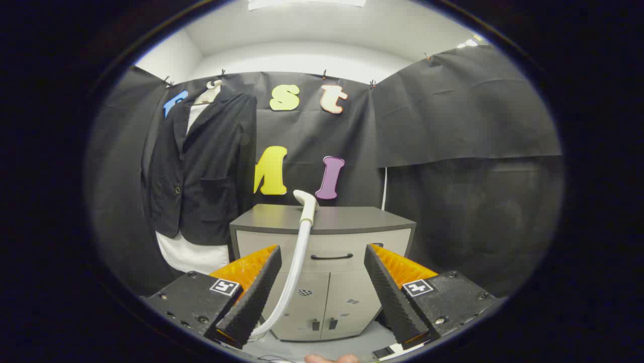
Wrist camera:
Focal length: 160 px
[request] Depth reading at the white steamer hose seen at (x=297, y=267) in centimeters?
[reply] That's 28.8 centimetres.
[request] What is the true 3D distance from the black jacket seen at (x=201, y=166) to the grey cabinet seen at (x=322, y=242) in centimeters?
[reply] I get 44.2 centimetres.
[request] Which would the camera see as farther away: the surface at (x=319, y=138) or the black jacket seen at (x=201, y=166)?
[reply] The farther one is the surface at (x=319, y=138).
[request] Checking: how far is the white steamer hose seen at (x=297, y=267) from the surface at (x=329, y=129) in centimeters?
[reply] I get 94.6 centimetres.
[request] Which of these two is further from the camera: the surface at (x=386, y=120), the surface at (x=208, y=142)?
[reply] The surface at (x=386, y=120) is the more distant one.
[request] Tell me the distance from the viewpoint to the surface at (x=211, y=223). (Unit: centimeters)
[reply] Roughly 38.7 centimetres.
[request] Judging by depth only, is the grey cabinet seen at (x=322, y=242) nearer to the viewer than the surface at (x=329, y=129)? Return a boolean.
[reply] True
